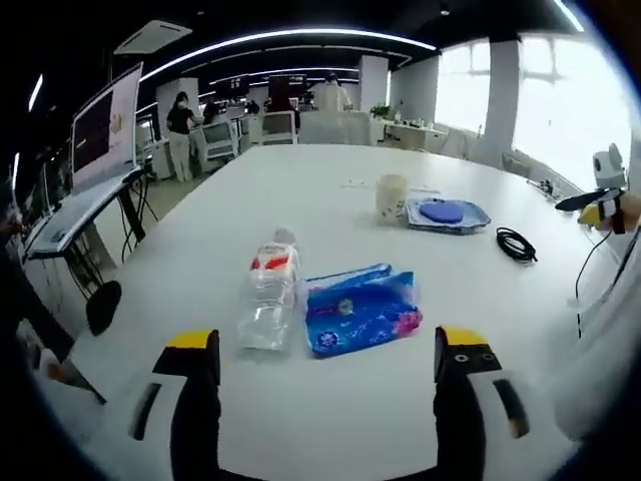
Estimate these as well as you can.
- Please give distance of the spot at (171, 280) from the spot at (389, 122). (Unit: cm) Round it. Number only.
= 352
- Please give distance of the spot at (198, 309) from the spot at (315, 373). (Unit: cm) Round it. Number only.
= 17
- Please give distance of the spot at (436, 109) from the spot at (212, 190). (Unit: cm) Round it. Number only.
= 474
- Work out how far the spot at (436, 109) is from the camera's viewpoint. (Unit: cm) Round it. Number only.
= 348
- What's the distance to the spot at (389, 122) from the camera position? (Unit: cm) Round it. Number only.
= 295
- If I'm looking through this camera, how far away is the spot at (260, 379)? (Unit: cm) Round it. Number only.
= 17
